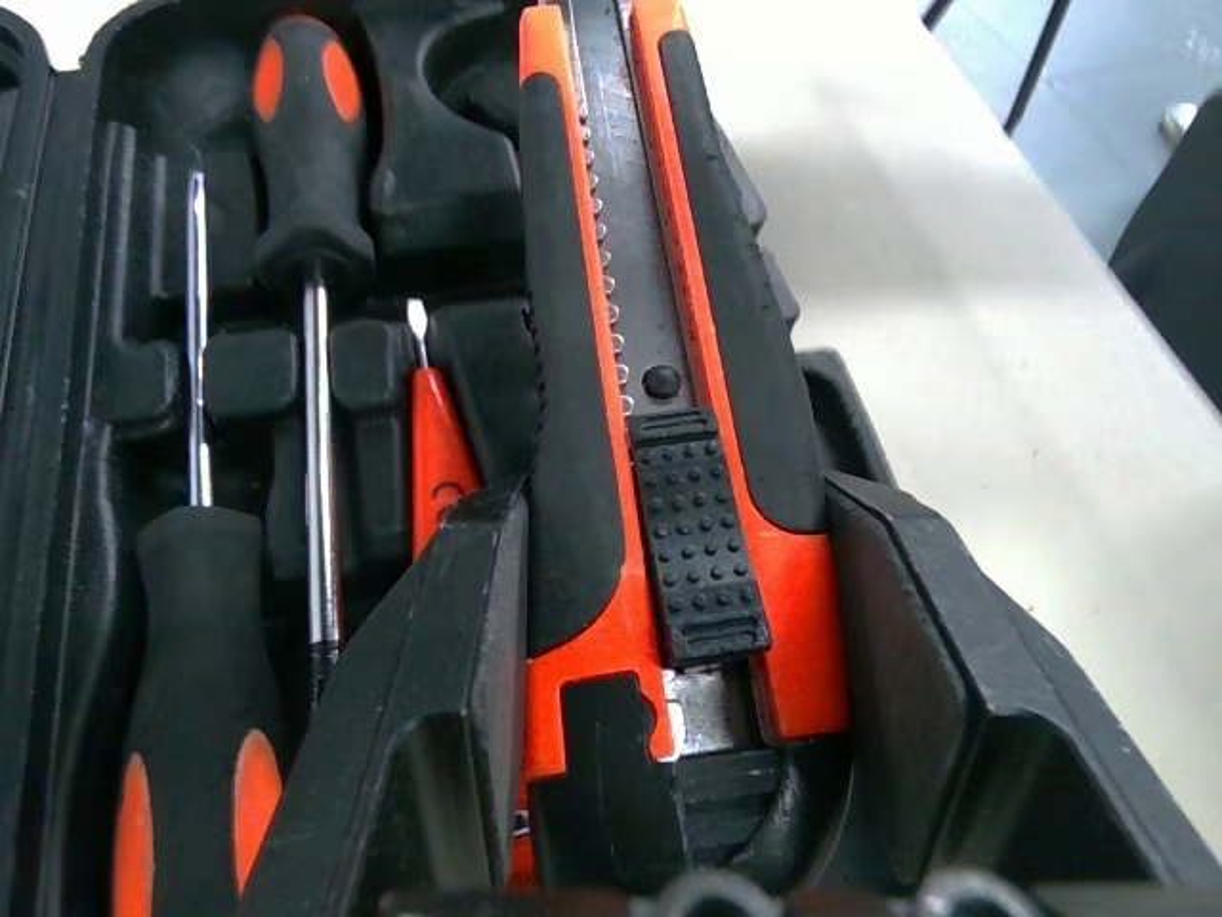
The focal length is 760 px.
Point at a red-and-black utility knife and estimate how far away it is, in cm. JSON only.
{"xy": [690, 707], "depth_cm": 8.7}
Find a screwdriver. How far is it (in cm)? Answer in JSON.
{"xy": [201, 774], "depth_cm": 10.3}
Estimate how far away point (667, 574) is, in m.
0.089
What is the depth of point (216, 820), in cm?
10.0
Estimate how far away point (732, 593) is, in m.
0.088
